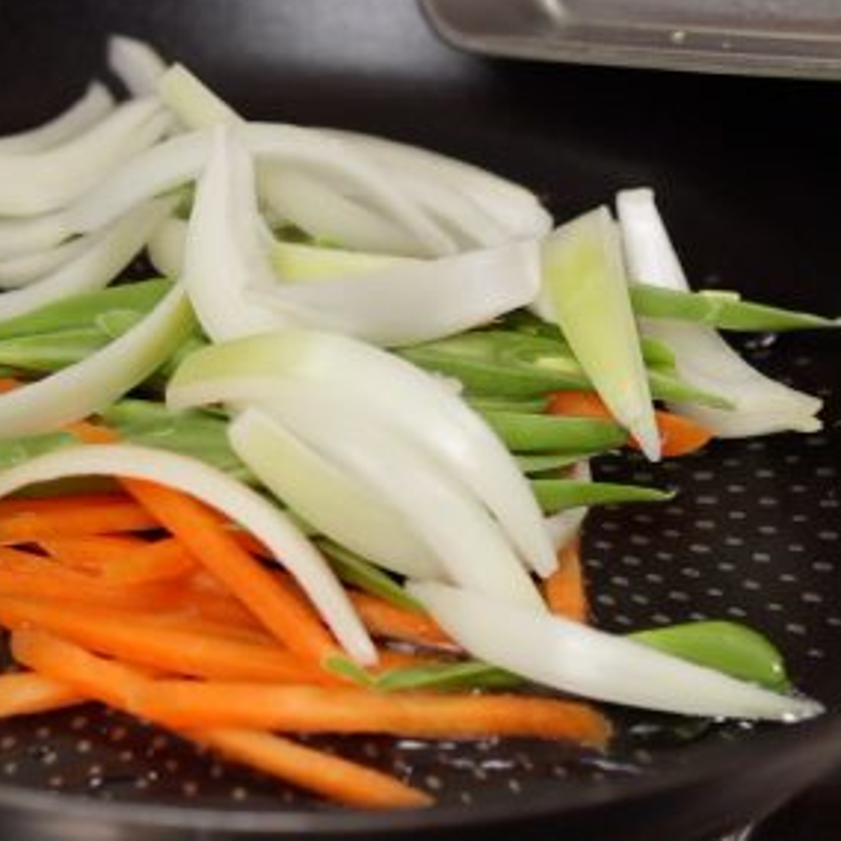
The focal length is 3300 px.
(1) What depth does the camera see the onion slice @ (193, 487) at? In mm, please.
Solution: 372mm
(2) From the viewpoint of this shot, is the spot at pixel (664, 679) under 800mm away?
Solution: yep
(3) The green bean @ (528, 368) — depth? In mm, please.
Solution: 398mm
